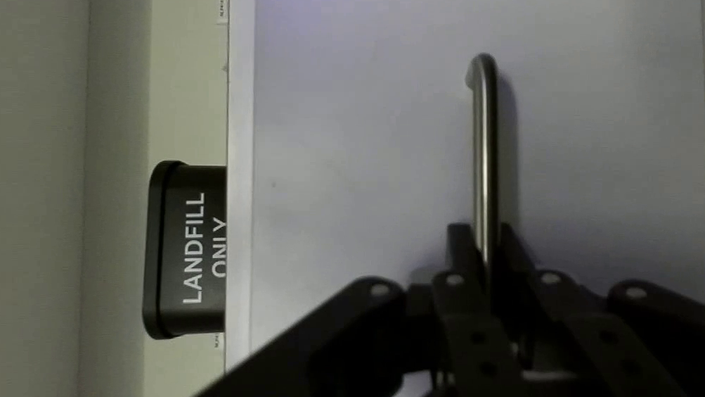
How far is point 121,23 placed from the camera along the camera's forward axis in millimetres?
973

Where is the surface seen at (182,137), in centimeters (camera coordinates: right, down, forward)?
(-30.9, -11.1, 96.3)

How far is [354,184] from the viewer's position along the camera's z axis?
0.597ft

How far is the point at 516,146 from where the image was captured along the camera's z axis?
0.177 meters

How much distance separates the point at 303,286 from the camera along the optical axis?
0.180 metres

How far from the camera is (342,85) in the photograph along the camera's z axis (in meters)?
0.186

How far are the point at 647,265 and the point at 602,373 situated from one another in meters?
0.100

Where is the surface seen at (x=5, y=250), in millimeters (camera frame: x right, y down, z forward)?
(-483, 73, 752)

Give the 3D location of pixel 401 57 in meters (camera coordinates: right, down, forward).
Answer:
(0.018, -0.050, 0.184)

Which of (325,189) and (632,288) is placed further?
(325,189)

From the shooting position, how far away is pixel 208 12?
96.5 centimetres

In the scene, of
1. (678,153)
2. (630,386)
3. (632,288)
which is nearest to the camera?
(630,386)

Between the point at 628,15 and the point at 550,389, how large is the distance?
144 mm

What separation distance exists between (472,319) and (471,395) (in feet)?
0.079

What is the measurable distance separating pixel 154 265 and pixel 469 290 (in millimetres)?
468

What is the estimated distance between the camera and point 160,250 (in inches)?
20.95

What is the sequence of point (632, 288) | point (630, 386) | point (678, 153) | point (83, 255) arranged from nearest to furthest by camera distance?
1. point (630, 386)
2. point (632, 288)
3. point (678, 153)
4. point (83, 255)

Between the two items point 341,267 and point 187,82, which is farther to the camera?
point 187,82

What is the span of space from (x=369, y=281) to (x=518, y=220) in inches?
2.97

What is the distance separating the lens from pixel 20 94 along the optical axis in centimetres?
77.8

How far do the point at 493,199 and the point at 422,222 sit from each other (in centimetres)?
2.6

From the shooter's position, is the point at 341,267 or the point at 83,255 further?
the point at 83,255

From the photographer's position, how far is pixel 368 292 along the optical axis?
0.393ft
